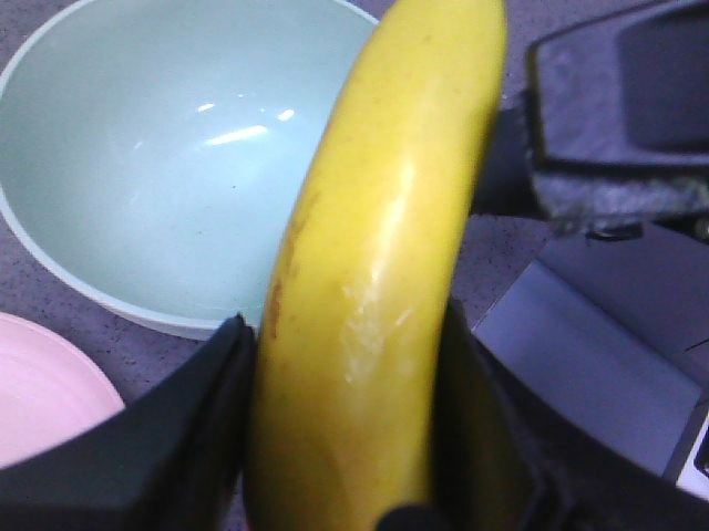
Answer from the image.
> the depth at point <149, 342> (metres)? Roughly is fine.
About 0.28 m.
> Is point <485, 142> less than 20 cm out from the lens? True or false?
true
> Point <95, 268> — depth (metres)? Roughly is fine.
0.24 m, roughly.
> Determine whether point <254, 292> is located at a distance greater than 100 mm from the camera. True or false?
true
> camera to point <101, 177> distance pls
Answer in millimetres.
Close to 285 mm.
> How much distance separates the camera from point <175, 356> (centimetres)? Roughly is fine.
Looks like 28 cm.
